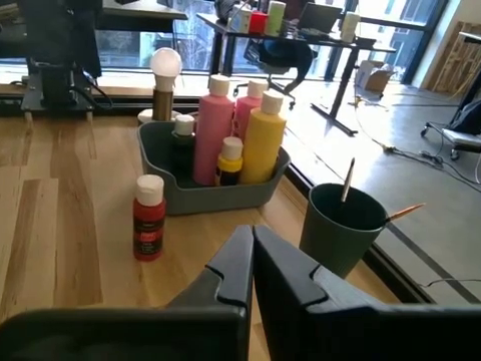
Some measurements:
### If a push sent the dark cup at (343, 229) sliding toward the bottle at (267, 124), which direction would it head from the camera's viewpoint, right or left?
left

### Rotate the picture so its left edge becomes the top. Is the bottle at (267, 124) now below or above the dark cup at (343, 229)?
above

